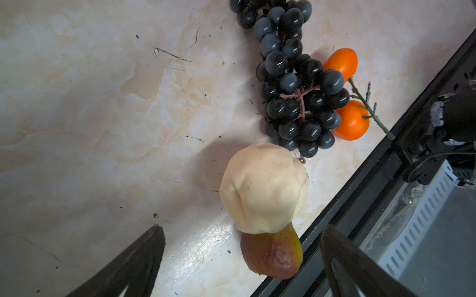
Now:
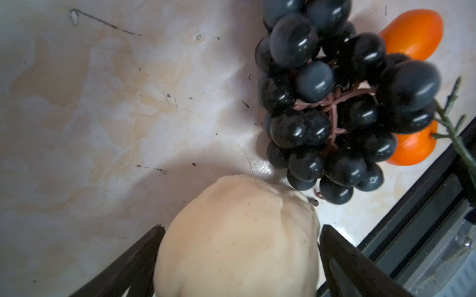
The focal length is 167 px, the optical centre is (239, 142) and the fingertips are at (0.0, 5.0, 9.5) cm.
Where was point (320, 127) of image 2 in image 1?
[294, 108]
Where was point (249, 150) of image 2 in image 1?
[253, 129]
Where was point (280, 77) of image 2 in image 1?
[271, 81]
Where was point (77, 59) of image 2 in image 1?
[156, 74]
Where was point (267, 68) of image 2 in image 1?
[263, 77]
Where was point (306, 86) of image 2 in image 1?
[284, 85]
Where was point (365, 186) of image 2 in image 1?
[324, 144]
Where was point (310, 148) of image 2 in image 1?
[290, 120]
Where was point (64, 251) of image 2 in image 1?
[140, 187]
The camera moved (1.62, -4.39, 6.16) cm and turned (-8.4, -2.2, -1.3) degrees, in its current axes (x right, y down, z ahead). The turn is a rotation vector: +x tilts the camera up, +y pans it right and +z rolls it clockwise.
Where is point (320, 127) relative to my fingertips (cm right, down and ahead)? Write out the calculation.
Match in image 1: (294, 108)
Lens distortion: small, but non-square pixels can throw off triangulation
Estimated depth ~ 8.4 cm
Right of the camera = (x - centre x) * depth / focal length = (320 - 239) * 8.4 / 167 = 4.1 cm
Down from the camera = (y - centre y) * depth / focal length = (127 - 142) * 8.4 / 167 = -0.8 cm
From the fingertips = (right, down, depth) - fingertips = (4.1, -0.8, 8.4) - (0.0, 5.0, 9.5) = (4.1, -5.8, -1.1) cm
Between the fingers? no
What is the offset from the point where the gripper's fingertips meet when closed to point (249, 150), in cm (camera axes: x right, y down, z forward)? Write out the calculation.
Match in image 1: (253, 129)
Lens distortion: small
Without the rotation = (253, 129) rotated by (8.4, 2.2, 1.3) degrees = (260, 104)
Parallax in y = 104 - 150 = -46 px
Pixels from centre = 104 - 142 = -38 px
Depth = (focal length * move down - pixels from centre * move ahead) / parallax = (167 * (-4.39) - (-38) * 6.16) / (-46) = (-733.13 - (-234.08)) / (-46) = -499.05 / (-46) = 10.8 cm
Right of the camera = (x - centre x) * depth / focal length = (249 - 239) * 10.8 / 167 = 0.6 cm
Down from the camera = (y - centre y) * depth / focal length = (150 - 142) * 10.8 / 167 = 0.5 cm
From the fingertips = (right, down, depth) - fingertips = (0.6, 0.5, 10.8) - (0.0, 5.0, 9.5) = (0.6, -4.5, 1.3) cm
Between the fingers? no
